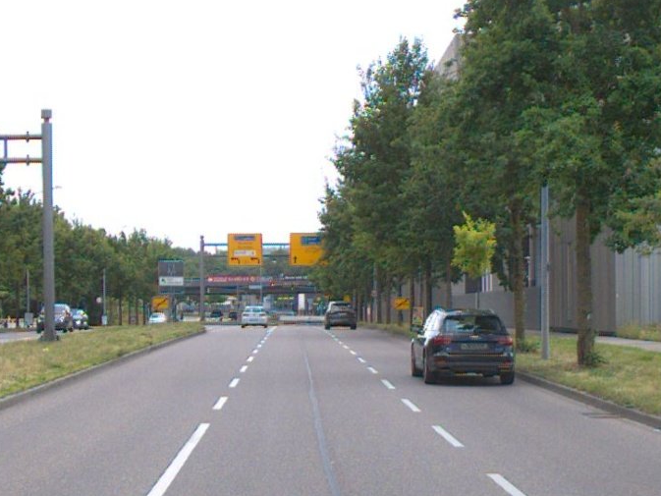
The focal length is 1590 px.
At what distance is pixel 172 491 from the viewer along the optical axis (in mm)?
12912

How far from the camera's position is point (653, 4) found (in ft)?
117

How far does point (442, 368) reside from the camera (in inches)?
1203

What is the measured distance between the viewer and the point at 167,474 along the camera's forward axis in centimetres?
1416

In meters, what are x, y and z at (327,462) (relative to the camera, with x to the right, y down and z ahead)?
(-0.03, 2.01, 15.52)

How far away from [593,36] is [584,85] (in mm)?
1137

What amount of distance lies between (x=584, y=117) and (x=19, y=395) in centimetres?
1378

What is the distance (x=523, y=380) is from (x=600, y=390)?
5.56 m

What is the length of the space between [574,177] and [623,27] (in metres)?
4.65

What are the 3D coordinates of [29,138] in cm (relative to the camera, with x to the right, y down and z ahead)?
(-949, -326, 5016)

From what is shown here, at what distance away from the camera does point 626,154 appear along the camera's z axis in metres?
32.6

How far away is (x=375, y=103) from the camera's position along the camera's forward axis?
2856 inches

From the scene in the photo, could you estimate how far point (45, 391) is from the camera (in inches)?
1041

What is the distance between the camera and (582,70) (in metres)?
33.7

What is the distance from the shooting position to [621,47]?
3352 centimetres

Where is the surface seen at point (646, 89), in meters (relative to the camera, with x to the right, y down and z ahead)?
(6.51, -3.11, 32.84)

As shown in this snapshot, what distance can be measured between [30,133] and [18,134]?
39cm
